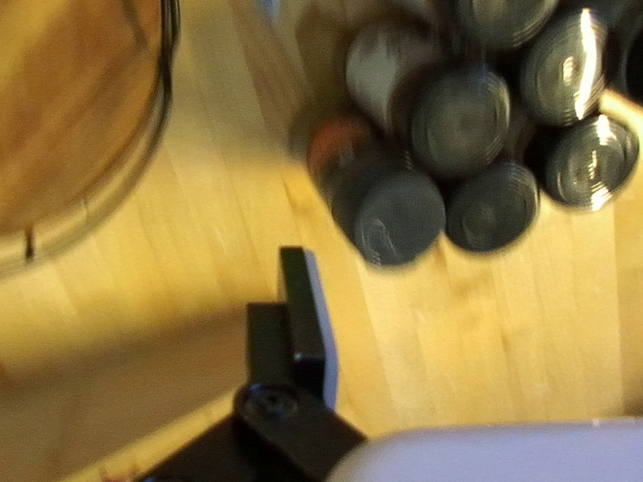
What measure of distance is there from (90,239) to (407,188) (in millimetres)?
189

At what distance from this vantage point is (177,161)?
0.372 metres

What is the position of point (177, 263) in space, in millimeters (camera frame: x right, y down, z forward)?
(-85, 13, 403)

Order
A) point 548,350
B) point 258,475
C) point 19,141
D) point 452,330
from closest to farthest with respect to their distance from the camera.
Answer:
point 258,475 < point 19,141 < point 452,330 < point 548,350

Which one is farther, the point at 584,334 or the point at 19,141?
the point at 584,334

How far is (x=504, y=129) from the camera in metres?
0.294

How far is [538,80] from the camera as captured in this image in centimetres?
28.7

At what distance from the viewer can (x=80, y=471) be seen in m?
0.350

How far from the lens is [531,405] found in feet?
1.774

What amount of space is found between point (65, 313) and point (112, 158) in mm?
115

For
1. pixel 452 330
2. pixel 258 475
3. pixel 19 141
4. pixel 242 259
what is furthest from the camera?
pixel 452 330

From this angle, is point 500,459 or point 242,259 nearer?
point 500,459

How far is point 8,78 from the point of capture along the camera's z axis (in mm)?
302

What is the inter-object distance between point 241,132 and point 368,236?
0.114 m

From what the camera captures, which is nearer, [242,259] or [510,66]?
[510,66]

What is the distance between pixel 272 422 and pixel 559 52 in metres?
0.230

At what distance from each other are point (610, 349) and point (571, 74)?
0.991 ft

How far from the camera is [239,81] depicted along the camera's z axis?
0.361m

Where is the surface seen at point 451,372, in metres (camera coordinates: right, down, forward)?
(0.088, 0.092, 0.504)

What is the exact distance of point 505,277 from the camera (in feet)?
1.560

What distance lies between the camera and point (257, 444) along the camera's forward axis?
0.330 feet

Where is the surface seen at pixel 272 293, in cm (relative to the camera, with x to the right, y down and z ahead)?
(-3.2, 3.3, 43.1)

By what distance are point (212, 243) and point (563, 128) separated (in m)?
0.196
